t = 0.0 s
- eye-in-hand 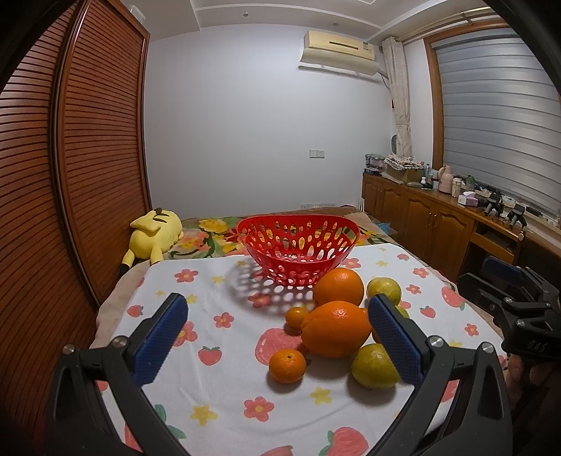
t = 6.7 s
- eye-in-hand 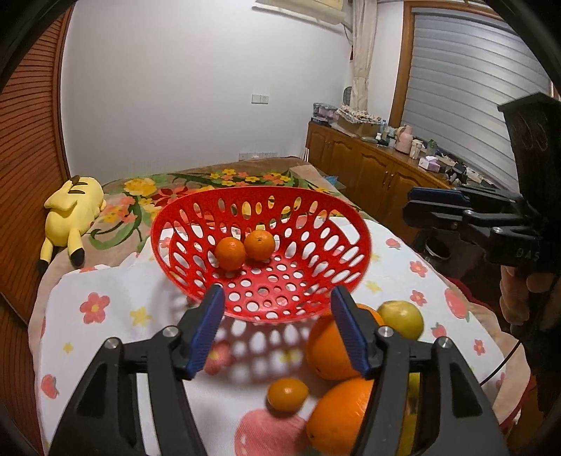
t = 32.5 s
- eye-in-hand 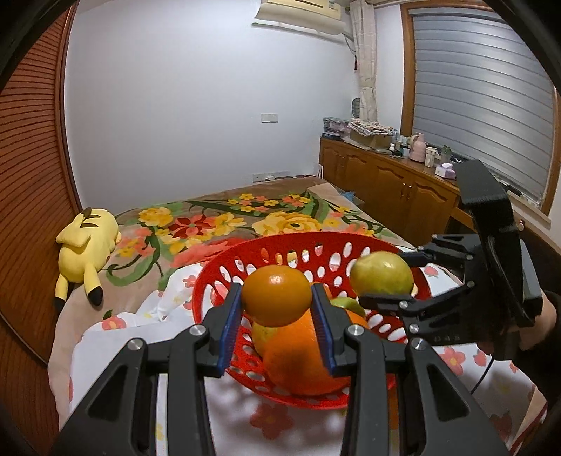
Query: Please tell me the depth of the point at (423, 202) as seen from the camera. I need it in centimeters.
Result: roughly 122.4 centimeters
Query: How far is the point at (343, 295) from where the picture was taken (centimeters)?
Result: roughly 29.6 centimeters
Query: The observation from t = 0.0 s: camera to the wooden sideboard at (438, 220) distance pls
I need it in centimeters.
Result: roughly 129.1 centimeters
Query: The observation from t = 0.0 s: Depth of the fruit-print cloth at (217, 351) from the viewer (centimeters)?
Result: roughly 26.6 centimeters
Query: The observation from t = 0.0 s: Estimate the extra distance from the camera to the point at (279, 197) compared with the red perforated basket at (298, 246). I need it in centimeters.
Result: roughly 181.1 centimeters
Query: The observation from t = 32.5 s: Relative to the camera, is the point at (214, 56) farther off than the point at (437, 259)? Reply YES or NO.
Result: YES
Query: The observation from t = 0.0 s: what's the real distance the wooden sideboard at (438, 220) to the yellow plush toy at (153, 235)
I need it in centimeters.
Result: roughly 185.2 centimeters
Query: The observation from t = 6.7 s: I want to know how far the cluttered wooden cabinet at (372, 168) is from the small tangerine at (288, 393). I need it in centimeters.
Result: roughly 169.0 centimeters
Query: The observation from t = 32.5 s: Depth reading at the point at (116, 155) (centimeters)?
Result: roughly 141.4 centimeters
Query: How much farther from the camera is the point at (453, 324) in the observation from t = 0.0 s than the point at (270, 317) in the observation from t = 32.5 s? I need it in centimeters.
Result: 16.9 centimeters
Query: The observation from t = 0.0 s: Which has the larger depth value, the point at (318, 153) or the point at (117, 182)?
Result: the point at (318, 153)
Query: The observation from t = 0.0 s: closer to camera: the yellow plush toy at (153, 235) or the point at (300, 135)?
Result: the yellow plush toy at (153, 235)
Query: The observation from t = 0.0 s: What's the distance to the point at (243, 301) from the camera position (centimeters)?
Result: roughly 37.3 centimeters
